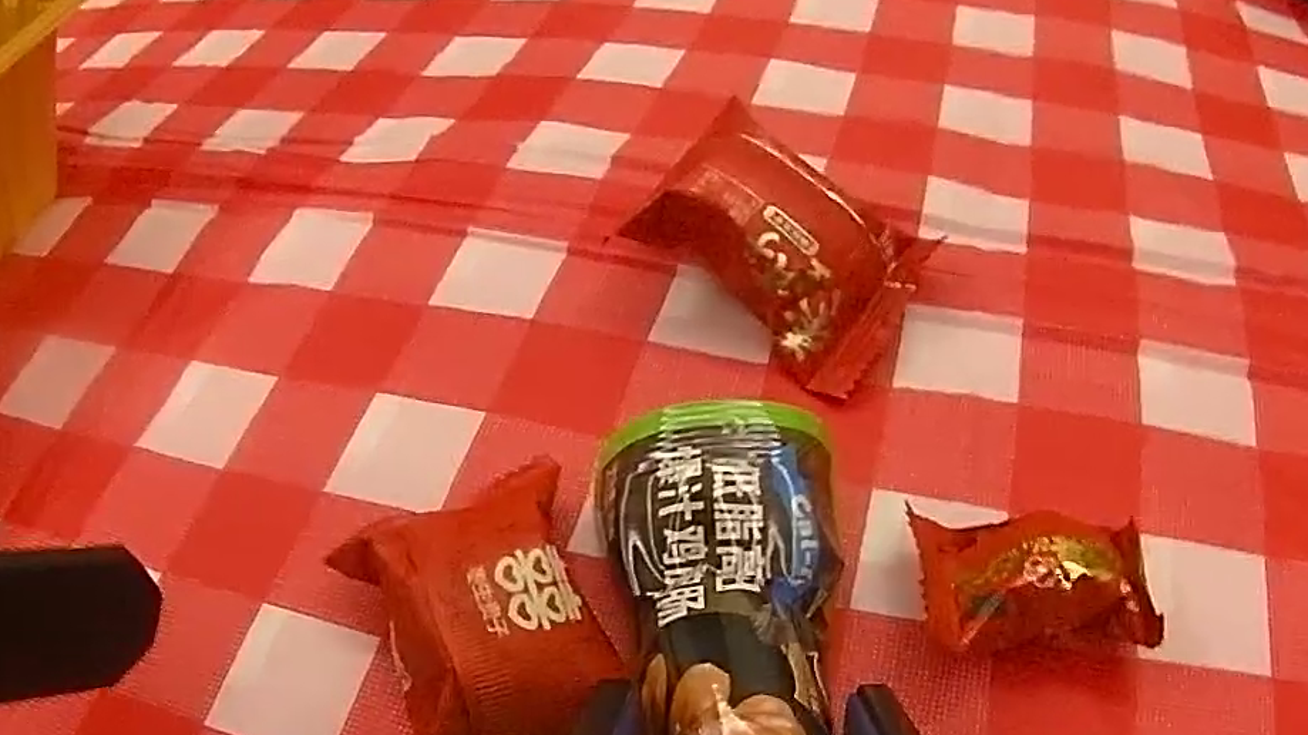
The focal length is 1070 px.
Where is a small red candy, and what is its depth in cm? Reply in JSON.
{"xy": [804, 255], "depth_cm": 22.0}
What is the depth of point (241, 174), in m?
0.28
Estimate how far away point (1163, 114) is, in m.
0.30
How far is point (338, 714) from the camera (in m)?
0.18
